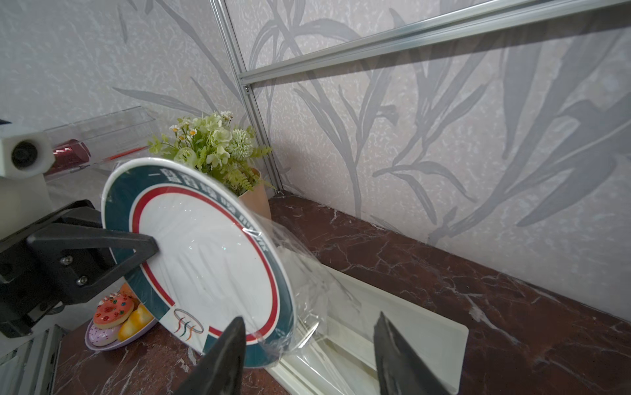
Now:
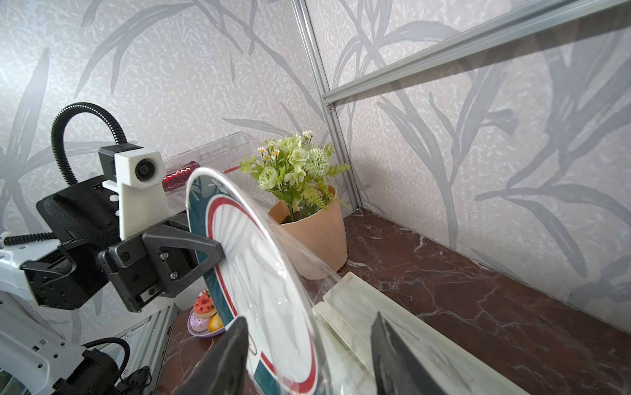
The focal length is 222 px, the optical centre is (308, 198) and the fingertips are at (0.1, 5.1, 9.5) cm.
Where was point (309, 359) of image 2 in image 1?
[269, 308]
